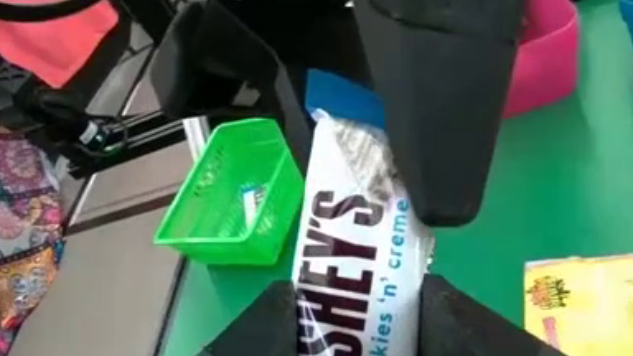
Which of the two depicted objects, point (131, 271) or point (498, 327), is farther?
point (131, 271)

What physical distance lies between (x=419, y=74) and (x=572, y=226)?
12.23 inches

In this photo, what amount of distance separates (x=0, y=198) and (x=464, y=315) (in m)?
2.69

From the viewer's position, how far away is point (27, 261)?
232.1 centimetres

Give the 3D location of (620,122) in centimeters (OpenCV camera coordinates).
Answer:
(22.5, -4.0, 40.2)

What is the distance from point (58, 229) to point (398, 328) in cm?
279.2

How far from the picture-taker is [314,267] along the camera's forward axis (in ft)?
0.33

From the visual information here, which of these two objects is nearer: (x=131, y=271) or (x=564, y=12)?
(x=564, y=12)

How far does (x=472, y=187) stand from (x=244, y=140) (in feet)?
1.54

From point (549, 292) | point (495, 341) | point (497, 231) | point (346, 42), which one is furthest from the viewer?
point (497, 231)

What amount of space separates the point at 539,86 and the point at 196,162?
0.33m

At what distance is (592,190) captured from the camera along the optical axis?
0.37 metres

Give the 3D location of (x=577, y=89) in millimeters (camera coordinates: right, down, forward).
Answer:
(213, -71, 445)

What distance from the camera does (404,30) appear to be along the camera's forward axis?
0.311ft

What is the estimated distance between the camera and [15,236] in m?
2.33

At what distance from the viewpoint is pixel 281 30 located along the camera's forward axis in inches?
5.68

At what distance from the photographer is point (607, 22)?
0.48 m

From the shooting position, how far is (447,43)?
0.321 ft

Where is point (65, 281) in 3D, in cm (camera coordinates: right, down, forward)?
(-106.5, 43.7, 220.3)

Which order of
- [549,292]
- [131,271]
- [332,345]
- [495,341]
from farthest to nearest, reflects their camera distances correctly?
[131,271], [549,292], [332,345], [495,341]

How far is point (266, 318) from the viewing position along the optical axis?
81 mm

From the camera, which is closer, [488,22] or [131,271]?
[488,22]
